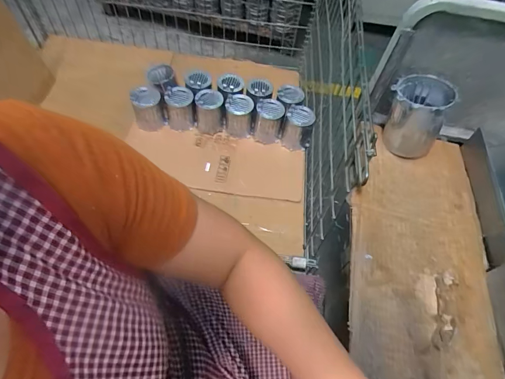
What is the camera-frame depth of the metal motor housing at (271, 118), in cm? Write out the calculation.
Edge pixels: (271, 98), (267, 144)
Actual size across the view ≈ 15.1 cm
Apparent size = sqrt((271 - 267)^2 + (144 - 98)^2) = 46 px
Focal length ≈ 340 px
Distance from the camera = focal length * actual size / apparent size = 340 * 15.1 / 46 = 111.6 cm
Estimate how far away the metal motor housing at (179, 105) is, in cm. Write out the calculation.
Edge pixels: (178, 86), (180, 131)
Actual size across the view ≈ 14.9 cm
Apparent size = sqrt((180 - 178)^2 + (131 - 86)^2) = 45 px
Distance from the camera = focal length * actual size / apparent size = 340 * 14.9 / 45 = 112.6 cm
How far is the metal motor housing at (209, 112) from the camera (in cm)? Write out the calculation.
Edge pixels: (209, 89), (209, 134)
Actual size across the view ≈ 14.9 cm
Apparent size = 134 - 89 = 45 px
Distance from the camera = focal length * actual size / apparent size = 340 * 14.9 / 45 = 112.6 cm
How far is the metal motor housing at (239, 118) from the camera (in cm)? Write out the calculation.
Edge pixels: (239, 94), (239, 137)
Actual size across the view ≈ 14.4 cm
Apparent size = 137 - 94 = 43 px
Distance from the camera = focal length * actual size / apparent size = 340 * 14.4 / 43 = 113.9 cm
